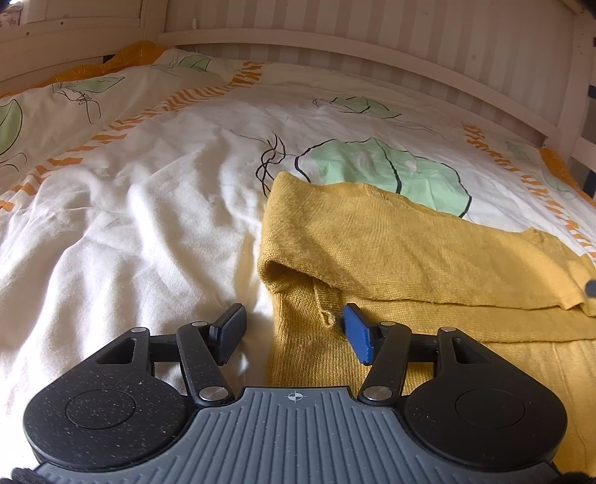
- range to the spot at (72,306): 108 mm
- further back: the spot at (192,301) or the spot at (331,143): the spot at (331,143)
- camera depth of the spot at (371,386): 64 mm
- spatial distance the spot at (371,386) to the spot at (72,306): 143 mm
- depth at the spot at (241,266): 162 mm
